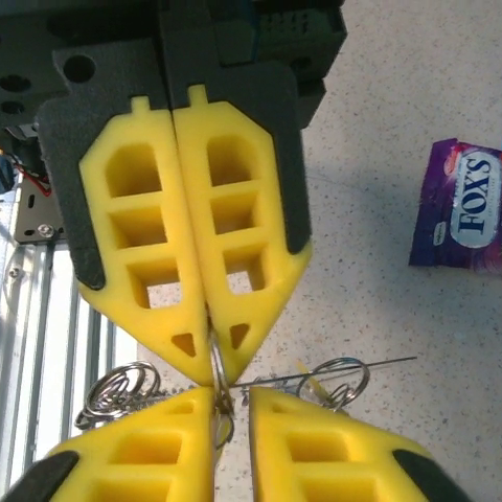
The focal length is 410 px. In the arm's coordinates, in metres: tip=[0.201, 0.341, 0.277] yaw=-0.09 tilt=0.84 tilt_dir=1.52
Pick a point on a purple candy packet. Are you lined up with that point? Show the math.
Purple candy packet: at (488, 214)
Going straight down, the gripper lands at: (246, 414)
Gap right in the picture ≈ 0.215 m
Gap up in the picture ≈ 0.159 m
Picture right, in the arm's axes = (cos(yaw), sin(yaw)) = (cos(-0.09), sin(-0.09)) = (0.996, -0.090)
Picture up, in the arm's axes = (-sin(yaw), cos(yaw)) = (0.090, 0.996)
Move = gap right × picture right + gap up × picture up = 0.215 × (0.996, -0.090) + 0.159 × (0.090, 0.996) = (0.228, 0.139) m
Target = tip + move = (0.201, 0.341) + (0.228, 0.139) = (0.429, 0.480) m
Distance to move = √(0.228² + 0.139²) = 0.267 m
Lined up (within 0.02 m)? 0.267 ≥ 0.02, so no
